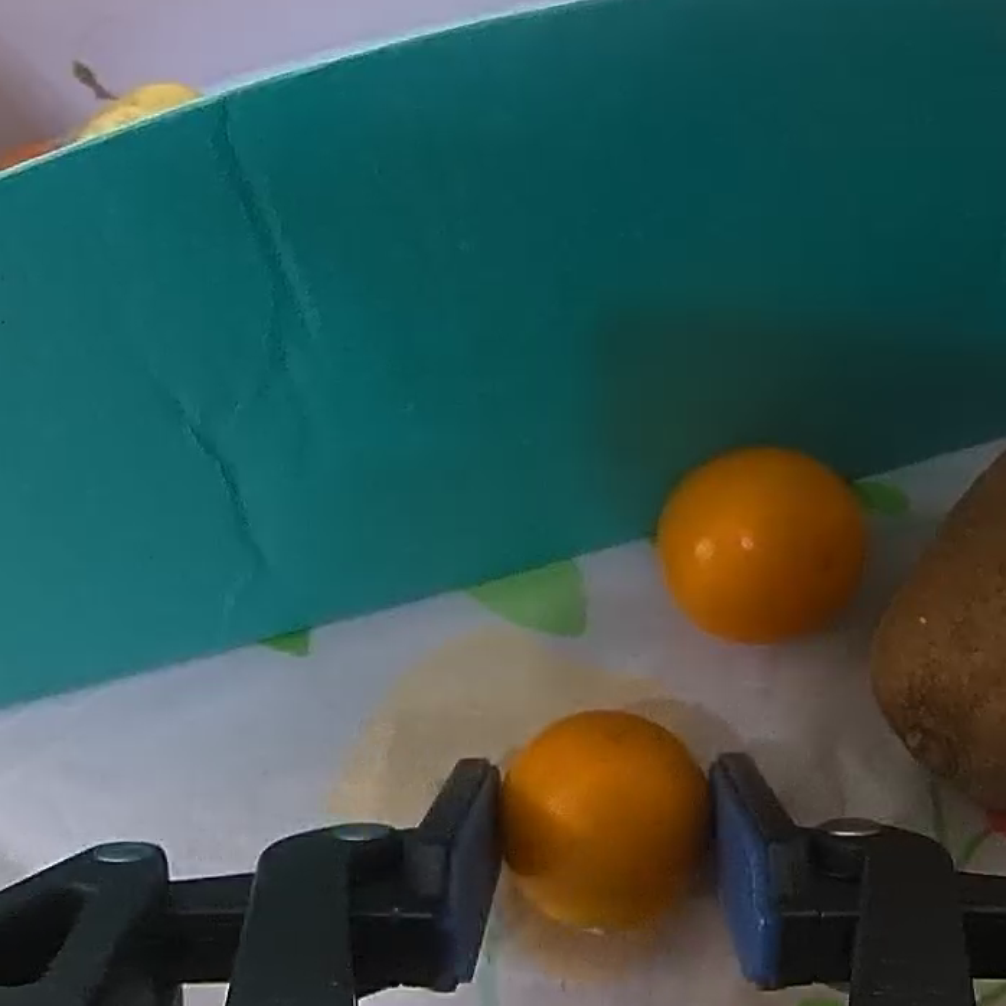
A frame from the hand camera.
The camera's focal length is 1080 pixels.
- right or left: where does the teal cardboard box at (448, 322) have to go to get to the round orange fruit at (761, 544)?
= right
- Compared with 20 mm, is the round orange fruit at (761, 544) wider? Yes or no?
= Yes
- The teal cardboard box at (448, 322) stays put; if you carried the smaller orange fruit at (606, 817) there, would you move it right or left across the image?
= left
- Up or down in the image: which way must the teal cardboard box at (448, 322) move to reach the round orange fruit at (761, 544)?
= down
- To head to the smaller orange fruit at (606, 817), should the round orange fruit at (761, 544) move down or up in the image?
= down
